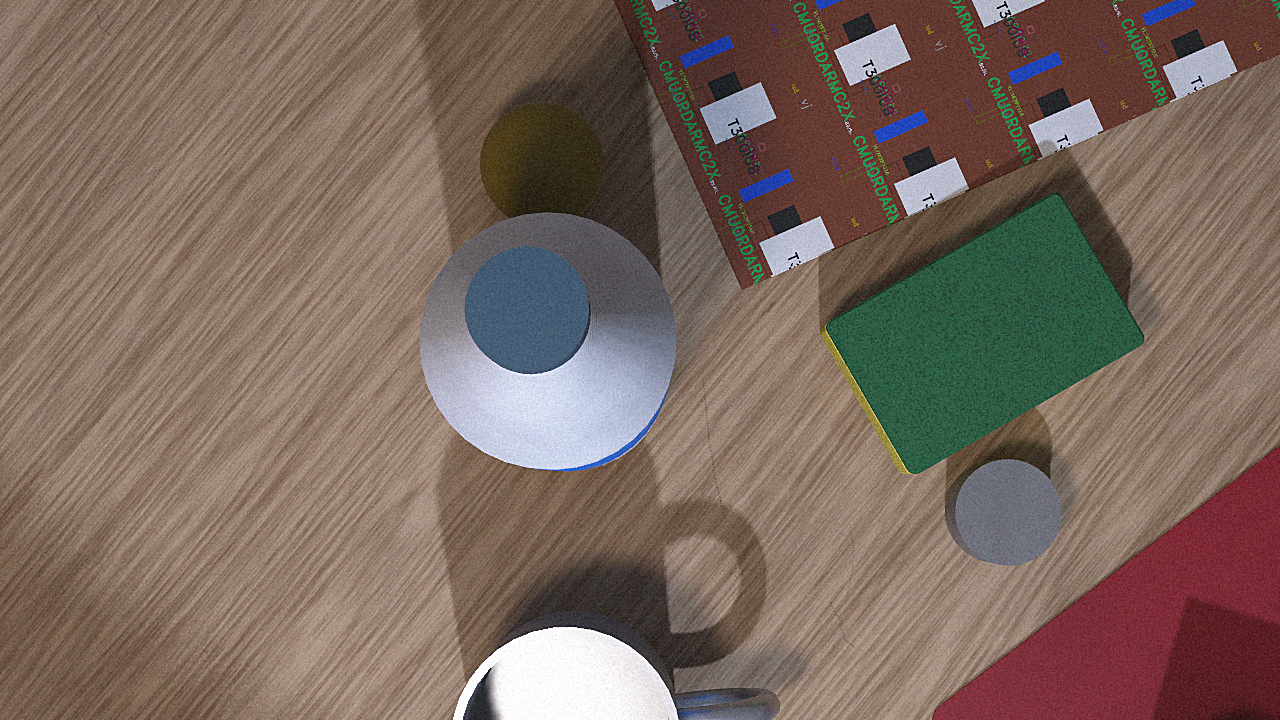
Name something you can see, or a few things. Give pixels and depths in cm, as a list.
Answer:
- sponge (981, 335): 77.4 cm
- mug (593, 678): 79.6 cm

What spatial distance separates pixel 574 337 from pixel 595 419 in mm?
94

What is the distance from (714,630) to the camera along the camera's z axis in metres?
0.80

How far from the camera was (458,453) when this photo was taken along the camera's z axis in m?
0.81

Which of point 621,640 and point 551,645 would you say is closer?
point 621,640

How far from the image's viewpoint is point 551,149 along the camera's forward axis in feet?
2.51

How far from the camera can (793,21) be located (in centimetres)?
80.3

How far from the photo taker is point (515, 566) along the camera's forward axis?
0.80 meters

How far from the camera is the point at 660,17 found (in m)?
0.80

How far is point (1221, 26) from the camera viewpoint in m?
0.80

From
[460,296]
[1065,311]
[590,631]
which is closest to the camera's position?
[460,296]

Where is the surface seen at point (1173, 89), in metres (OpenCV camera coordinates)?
(0.203, -0.103, 0.802)

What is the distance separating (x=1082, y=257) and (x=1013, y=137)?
57 mm

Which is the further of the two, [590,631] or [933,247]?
[933,247]

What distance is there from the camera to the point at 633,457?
2.640ft

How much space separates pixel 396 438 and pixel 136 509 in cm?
10.3

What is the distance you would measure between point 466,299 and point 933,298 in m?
0.31

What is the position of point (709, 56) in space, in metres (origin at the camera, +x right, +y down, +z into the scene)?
(0.027, -0.116, 0.803)
